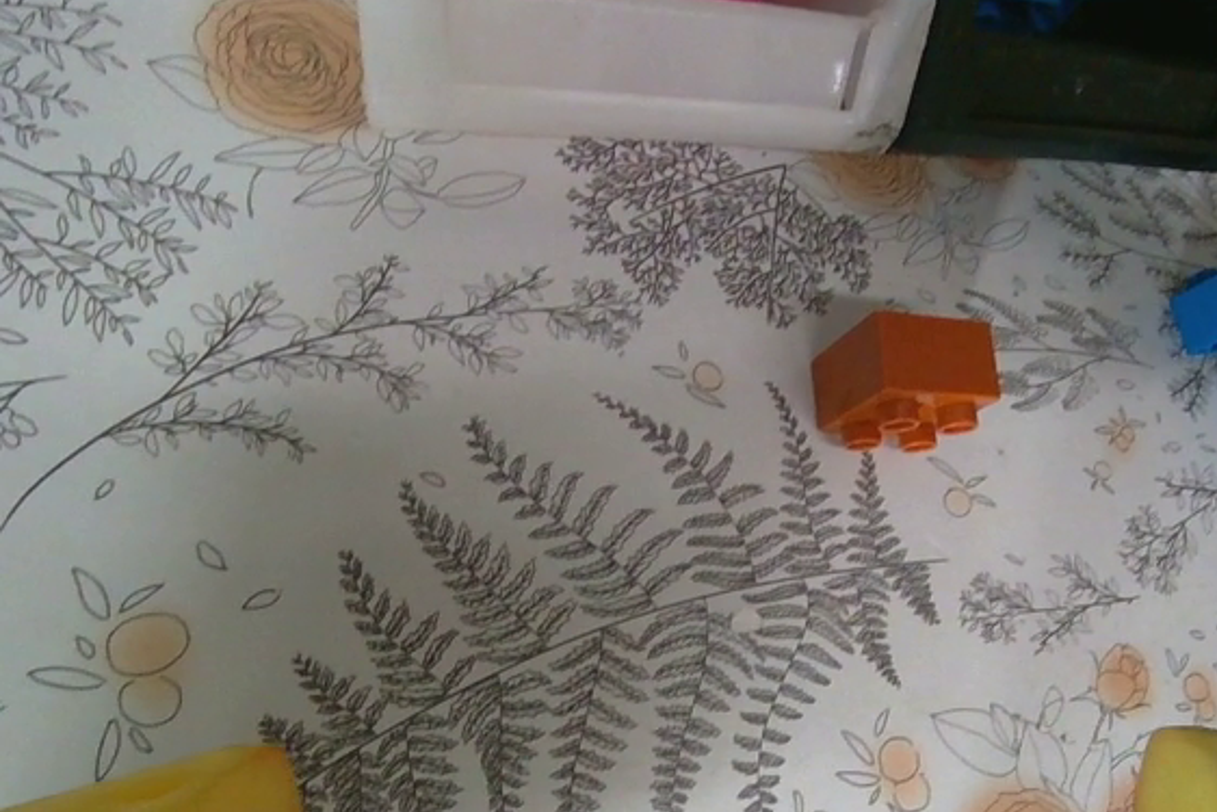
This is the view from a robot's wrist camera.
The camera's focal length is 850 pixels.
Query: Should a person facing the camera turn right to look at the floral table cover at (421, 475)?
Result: yes
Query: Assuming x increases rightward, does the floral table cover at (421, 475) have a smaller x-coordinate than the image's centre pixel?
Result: yes
